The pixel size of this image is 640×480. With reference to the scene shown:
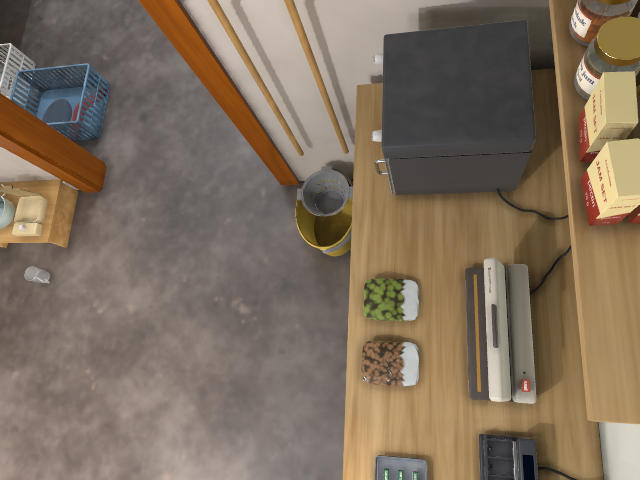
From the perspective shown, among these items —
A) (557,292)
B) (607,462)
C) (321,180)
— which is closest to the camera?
(607,462)

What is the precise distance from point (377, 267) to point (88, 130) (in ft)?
7.165

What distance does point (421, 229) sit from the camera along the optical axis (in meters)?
1.389

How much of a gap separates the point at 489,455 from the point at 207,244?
1766mm

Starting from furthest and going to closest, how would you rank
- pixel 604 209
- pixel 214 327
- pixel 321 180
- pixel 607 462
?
pixel 214 327 → pixel 321 180 → pixel 607 462 → pixel 604 209

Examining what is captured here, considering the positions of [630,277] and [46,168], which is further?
[46,168]

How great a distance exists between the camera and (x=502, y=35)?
115.3 cm

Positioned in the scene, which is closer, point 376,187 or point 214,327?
point 376,187

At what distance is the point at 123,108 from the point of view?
2923 mm

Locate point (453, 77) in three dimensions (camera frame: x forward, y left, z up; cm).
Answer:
(115.1, -31.7, 38.6)

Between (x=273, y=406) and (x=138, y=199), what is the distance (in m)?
1.366

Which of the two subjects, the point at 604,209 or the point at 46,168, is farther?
the point at 46,168

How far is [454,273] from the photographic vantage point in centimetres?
133.4

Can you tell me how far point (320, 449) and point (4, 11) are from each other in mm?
3594

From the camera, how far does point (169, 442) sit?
2295 millimetres

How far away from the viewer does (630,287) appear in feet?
2.036

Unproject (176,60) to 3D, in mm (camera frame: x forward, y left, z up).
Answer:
(2935, 869, 1087)

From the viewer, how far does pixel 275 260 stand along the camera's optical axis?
2.432 metres

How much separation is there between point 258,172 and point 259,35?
1.176 m

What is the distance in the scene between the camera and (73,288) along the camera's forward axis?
104.29 inches

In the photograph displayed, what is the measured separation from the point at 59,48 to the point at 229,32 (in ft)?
8.026

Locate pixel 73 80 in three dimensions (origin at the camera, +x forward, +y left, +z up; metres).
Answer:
(2.977, 1.513, 0.979)

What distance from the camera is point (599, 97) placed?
60.3 centimetres
